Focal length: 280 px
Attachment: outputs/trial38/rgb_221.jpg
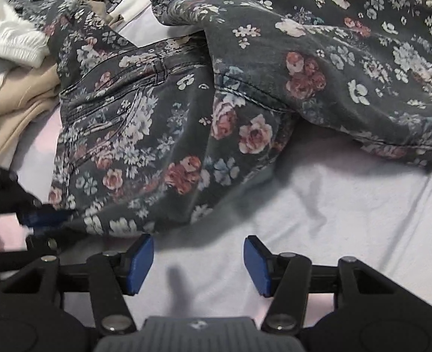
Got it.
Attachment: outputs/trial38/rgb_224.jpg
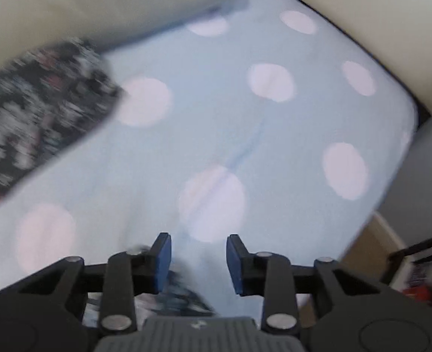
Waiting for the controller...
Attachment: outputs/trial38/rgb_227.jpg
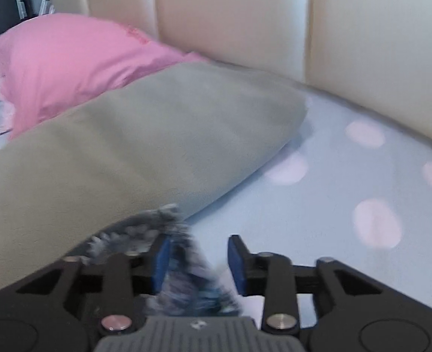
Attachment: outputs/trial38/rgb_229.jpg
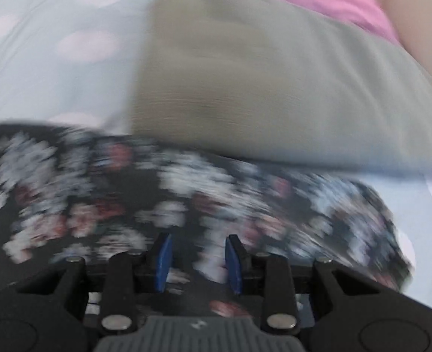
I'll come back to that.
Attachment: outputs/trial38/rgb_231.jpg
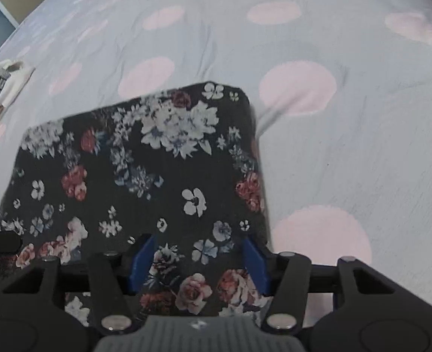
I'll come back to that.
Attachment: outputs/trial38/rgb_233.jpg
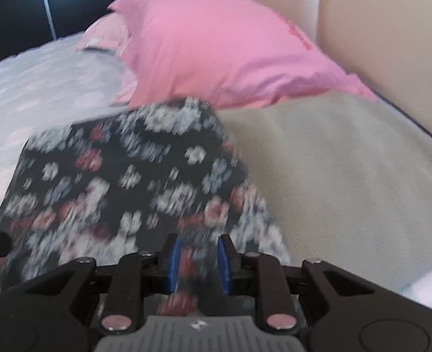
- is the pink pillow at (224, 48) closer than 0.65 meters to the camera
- Yes
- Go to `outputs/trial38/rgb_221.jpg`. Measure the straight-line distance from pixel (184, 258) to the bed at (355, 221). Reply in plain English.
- The segment joining pixel (184, 258) and the bed at (355, 221) has a length of 0.112 meters.
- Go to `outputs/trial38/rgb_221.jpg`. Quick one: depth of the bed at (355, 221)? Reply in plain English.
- The photo places the bed at (355, 221) at a depth of 0.156 meters.
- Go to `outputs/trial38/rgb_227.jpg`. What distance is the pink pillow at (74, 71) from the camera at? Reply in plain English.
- Along the camera's viewing axis, the pink pillow at (74, 71) is 0.452 meters out.
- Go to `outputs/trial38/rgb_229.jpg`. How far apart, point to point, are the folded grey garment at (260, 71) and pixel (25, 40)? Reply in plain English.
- Between the folded grey garment at (260, 71) and pixel (25, 40), the distance is 0.288 meters.
